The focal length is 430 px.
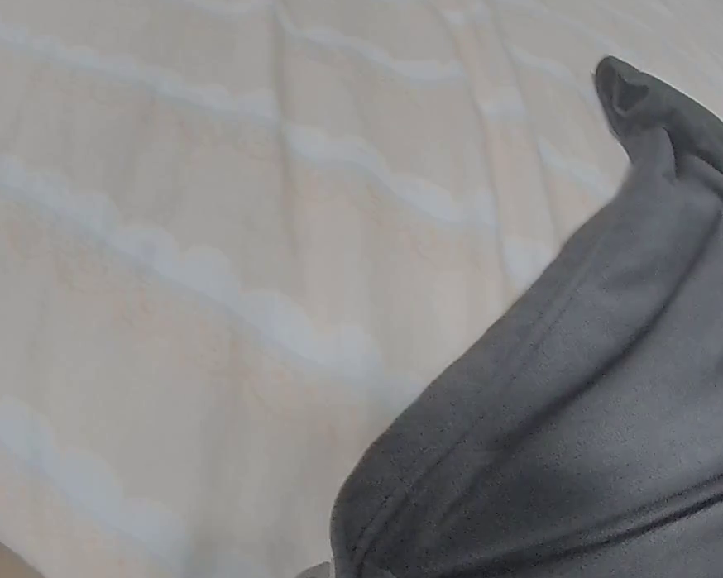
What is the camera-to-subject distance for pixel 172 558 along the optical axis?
102 millimetres

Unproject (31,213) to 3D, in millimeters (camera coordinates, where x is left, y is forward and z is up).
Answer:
(127, 141, 33)

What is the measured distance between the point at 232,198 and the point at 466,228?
8.8 cm

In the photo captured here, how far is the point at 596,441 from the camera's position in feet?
0.421

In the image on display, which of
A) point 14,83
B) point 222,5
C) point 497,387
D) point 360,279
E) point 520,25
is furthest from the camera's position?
point 520,25

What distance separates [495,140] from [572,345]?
10.2 centimetres

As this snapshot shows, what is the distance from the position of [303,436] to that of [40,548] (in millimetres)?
94

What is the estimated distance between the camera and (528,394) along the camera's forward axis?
0.128 m

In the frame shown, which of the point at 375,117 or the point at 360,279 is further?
the point at 375,117

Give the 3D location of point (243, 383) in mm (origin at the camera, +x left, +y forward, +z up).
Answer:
(36, 126, -28)

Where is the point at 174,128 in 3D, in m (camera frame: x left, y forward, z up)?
(0.077, 0.168, 0.069)

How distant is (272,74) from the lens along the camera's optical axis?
0.190 m

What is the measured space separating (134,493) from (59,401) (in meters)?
0.039

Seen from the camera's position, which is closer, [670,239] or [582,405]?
[582,405]

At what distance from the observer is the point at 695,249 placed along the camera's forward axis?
0.170 meters

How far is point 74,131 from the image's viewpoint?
0.530ft

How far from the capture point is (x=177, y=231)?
0.145 metres

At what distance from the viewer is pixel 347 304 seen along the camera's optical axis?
0.143 m

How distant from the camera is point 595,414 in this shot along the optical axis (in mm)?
133

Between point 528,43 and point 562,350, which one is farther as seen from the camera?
point 528,43

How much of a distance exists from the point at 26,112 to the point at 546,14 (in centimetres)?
32.0

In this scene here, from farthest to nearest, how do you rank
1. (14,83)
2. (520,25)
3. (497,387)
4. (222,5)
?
(520,25), (222,5), (14,83), (497,387)

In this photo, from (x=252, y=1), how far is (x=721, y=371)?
29.6 centimetres
